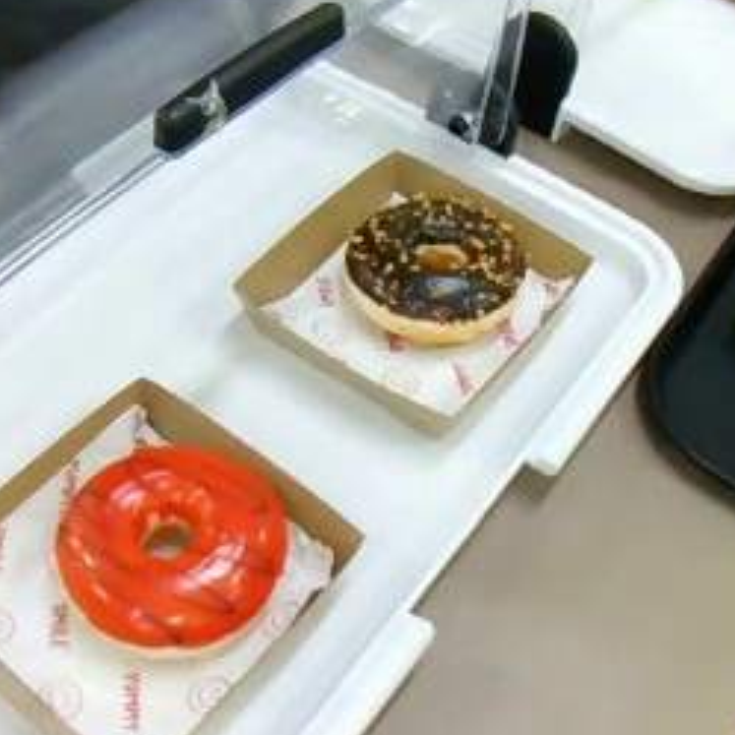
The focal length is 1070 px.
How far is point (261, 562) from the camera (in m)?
0.43
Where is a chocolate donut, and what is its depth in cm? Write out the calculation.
Pixel: (432, 267)
Edge pixels: (358, 230), (511, 307)
Size in pixels = √((511 - 358)² + (307 - 230)²) = 171 px
True size ≈ 9.1 cm
Depth = focal length × true size / size in pixels = 1070 × 9.1 / 171 = 56.9 cm
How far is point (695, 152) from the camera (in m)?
0.65
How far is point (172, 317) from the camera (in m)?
0.53
